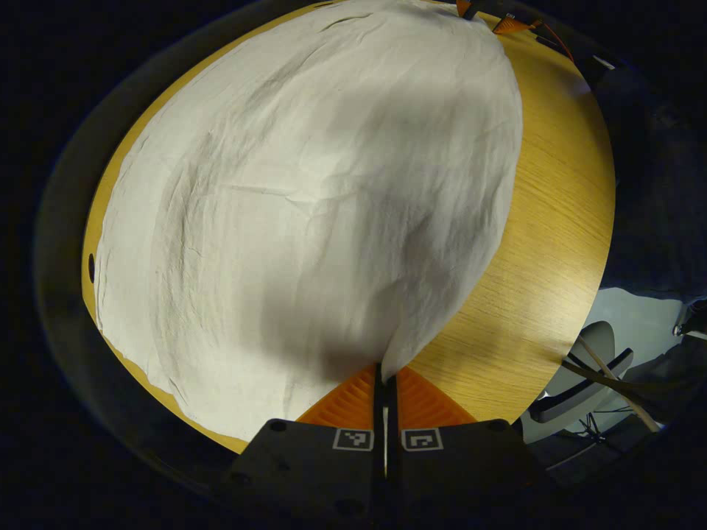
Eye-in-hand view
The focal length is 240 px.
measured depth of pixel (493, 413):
0.14 m.
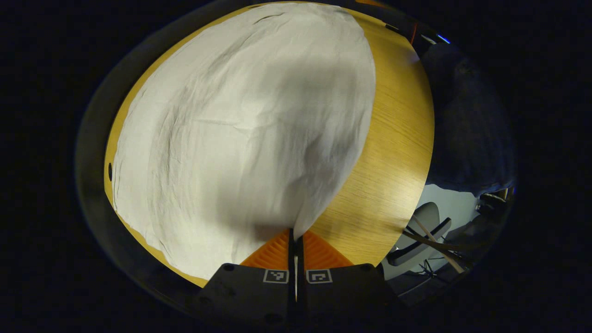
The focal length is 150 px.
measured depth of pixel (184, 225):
0.15 m.
